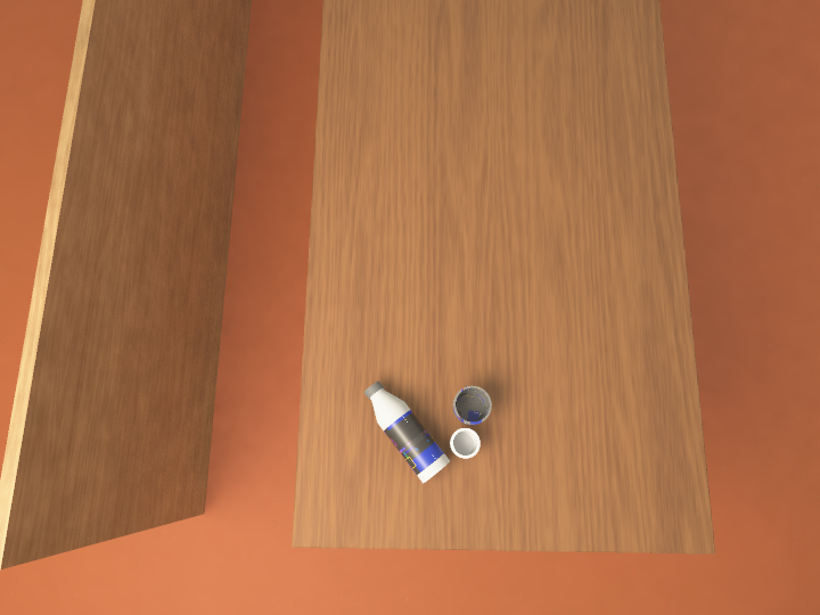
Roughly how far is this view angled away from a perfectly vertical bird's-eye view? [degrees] 14°
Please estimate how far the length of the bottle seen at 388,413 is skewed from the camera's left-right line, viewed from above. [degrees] 52°
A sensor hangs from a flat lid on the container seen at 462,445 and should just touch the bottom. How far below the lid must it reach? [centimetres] 4 cm
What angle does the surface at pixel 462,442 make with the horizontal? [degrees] 0°
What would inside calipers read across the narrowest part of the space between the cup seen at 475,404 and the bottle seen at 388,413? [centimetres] 5 cm
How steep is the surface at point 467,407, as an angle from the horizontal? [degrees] 0°
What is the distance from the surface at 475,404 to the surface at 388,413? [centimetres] 15 cm
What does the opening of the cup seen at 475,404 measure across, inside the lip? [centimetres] 5 cm
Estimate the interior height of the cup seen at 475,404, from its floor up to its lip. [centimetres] 5 cm
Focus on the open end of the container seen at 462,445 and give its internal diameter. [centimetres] 4 cm
